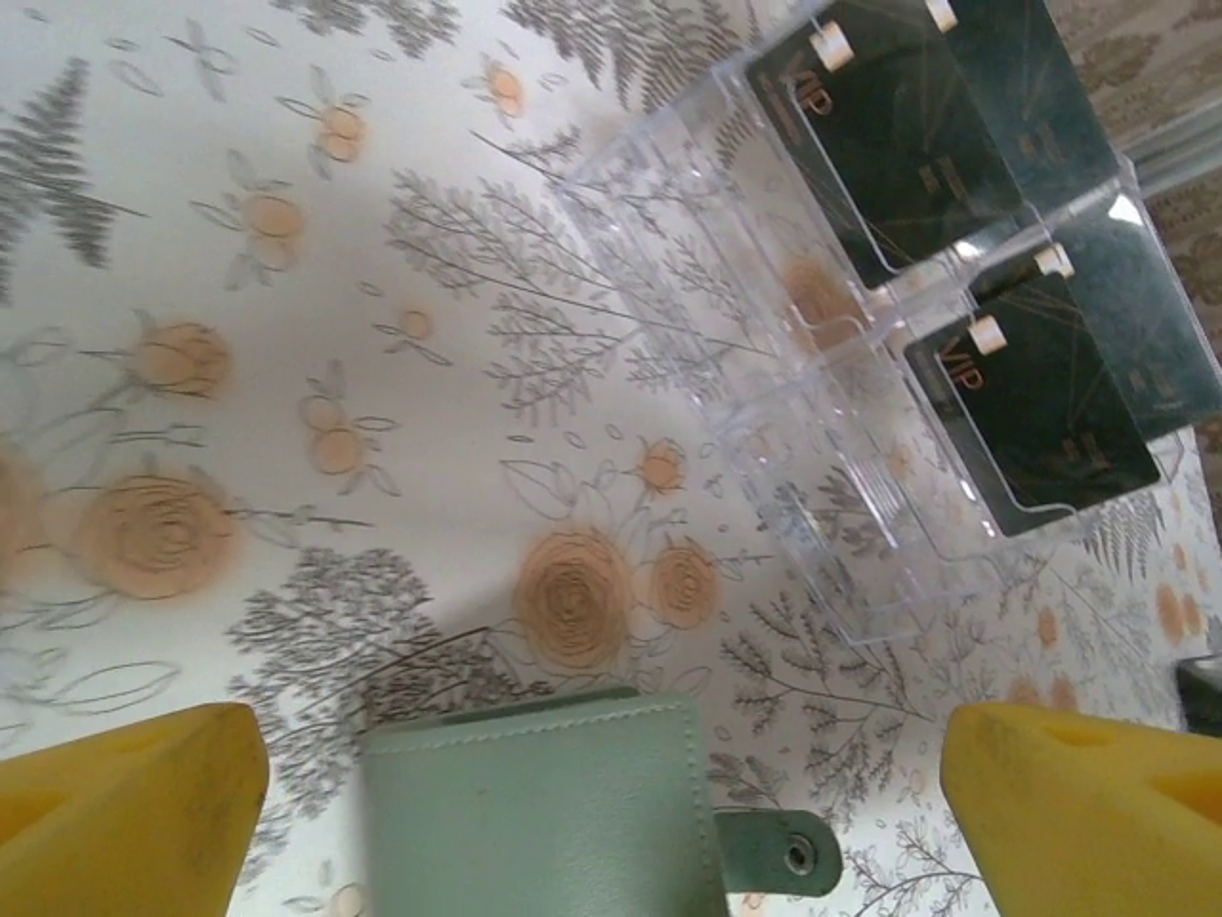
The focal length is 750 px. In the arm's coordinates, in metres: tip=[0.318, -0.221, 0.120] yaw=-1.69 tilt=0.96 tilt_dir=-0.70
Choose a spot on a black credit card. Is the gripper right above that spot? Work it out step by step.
Black credit card: pixel (1016, 381)
Going straight down, the gripper lands at: (355, 716)
Gap right in the picture: about 0.187 m
Gap up in the picture: about 0.104 m
Picture right, in the arm's axes = (cos(yaw), sin(yaw)) = (cos(-1.69), sin(-1.69)) = (-0.119, -0.993)
Picture up, in the arm's axes = (-sin(yaw), cos(yaw)) = (0.993, -0.119)
Move = gap right * picture right + gap up * picture up = 0.187 * (-0.119, -0.993) + 0.104 * (0.993, -0.119) = (0.081, -0.198) m
Goal = tip + move = (0.318, -0.221) + (0.081, -0.198) = (0.399, -0.419) m
Distance to move = sqrt(0.081^2 + (-0.198)^2) = 0.214 m
Lined up (within 0.02 m)? 0.214 >= 0.02, so no
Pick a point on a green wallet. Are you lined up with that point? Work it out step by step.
Green wallet: pixel (562, 807)
Going straight down, the gripper lands at: (355, 716)
Gap right in the picture: about 0.035 m
Gap up in the picture: about -0.019 m
Picture right, in the arm's axes = (cos(yaw), sin(yaw)) = (cos(-1.69), sin(-1.69)) = (-0.119, -0.993)
Picture up, in the arm's axes = (-sin(yaw), cos(yaw)) = (0.993, -0.119)
Move = gap right * picture right + gap up * picture up = 0.035 * (-0.119, -0.993) + (-0.019) * (0.993, -0.119) = (-0.023, -0.032) m
Goal = tip + move = (0.318, -0.221) + (-0.023, -0.032) = (0.295, -0.253) m
Distance to move = sqrt((-0.023)^2 + (-0.032)^2) = 0.039 m
Lined up (within 0.02 m)? 0.039 >= 0.02, so no
